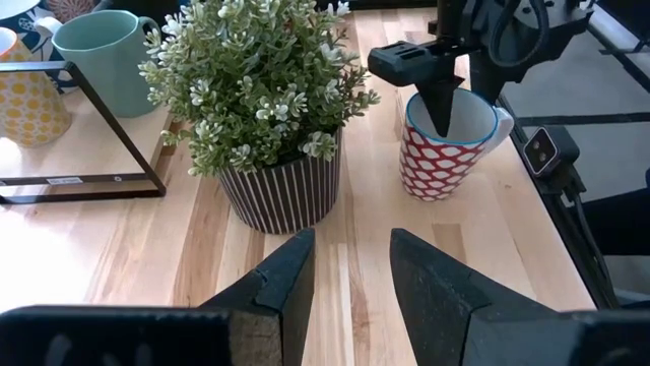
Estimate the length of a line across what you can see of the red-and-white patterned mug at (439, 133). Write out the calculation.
Real size ~ 8.8 cm
Edge pixels: (407, 101), (472, 166)
Size in the image = sqrt((472 - 407)**2 + (166 - 101)**2) = 92 px
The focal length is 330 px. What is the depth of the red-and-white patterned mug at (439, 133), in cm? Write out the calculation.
Depth = focal length * real size / size in the image = 330 * 8.8 / 92 = 31.6 cm
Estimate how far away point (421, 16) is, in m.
0.647
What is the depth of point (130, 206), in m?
0.387
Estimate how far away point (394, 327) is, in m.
0.299
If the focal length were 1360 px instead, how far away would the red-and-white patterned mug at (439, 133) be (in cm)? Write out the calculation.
Depth = focal length * real size / size in the image = 1360 * 8.8 / 92 = 130.1 cm
